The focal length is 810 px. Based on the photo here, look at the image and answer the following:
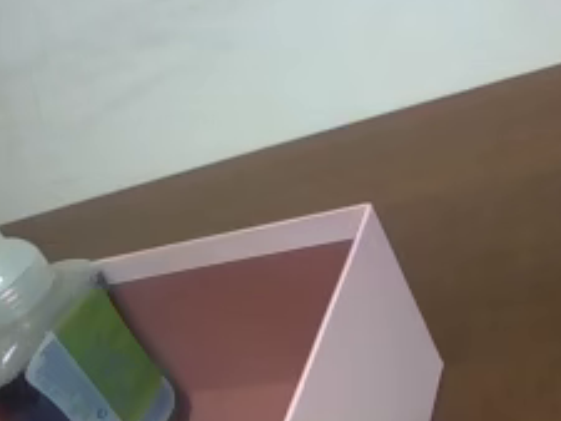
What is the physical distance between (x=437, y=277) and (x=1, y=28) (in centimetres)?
45.9

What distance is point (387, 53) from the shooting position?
0.625m

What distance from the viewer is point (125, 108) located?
71.7cm

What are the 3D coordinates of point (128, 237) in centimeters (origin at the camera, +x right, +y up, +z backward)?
(-12.1, -2.3, -66.6)

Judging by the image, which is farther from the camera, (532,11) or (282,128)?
(282,128)

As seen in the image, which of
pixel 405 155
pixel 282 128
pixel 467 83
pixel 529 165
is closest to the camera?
pixel 529 165

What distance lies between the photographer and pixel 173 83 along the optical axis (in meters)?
0.692

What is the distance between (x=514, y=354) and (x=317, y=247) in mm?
101

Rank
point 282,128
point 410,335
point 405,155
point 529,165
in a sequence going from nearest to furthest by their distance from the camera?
point 410,335 < point 529,165 < point 405,155 < point 282,128

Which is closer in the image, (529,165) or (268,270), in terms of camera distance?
(268,270)

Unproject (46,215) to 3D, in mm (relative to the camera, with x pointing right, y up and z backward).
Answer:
(-225, -6, -804)

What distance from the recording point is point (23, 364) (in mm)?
342

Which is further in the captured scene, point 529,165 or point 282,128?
point 282,128

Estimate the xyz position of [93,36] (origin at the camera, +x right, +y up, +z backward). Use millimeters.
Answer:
(-152, 142, -686)

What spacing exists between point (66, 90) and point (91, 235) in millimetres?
128

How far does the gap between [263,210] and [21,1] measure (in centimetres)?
27.6

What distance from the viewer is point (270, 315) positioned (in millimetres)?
387

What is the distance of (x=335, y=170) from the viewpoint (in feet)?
1.982

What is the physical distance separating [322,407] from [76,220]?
53.9 centimetres

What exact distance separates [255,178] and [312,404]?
416mm

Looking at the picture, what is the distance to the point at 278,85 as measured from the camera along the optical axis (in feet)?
2.188

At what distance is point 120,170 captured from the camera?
2.487ft

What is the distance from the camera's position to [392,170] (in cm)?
56.3
